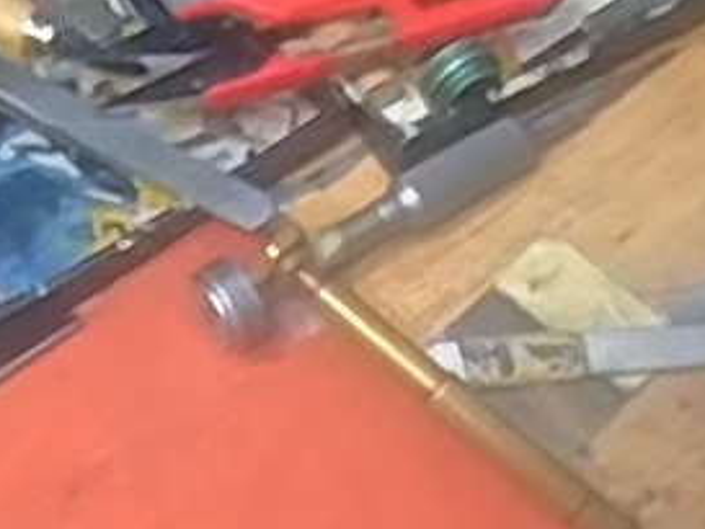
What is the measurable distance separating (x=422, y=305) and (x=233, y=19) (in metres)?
0.073

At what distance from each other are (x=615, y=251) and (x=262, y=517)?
0.315 feet

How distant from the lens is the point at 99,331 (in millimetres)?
308

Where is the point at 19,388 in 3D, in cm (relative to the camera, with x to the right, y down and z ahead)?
(-6.5, 2.4, 30.2)

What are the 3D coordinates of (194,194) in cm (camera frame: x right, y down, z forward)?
(-3.2, -1.4, 30.9)

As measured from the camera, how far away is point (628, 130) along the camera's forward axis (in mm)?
342

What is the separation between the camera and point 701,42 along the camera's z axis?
35.6cm

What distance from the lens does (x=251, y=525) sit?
0.944 feet

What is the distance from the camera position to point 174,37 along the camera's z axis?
1.064ft

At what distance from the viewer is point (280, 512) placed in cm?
28.9

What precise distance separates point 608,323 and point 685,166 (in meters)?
0.045

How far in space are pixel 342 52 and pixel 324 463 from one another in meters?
0.086

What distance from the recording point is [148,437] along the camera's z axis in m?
0.297

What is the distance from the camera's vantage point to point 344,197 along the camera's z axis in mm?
332

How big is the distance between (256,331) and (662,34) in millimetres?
116

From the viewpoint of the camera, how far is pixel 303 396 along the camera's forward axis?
0.301 metres

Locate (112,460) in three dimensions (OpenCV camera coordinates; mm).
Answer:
(-46, 37, 295)
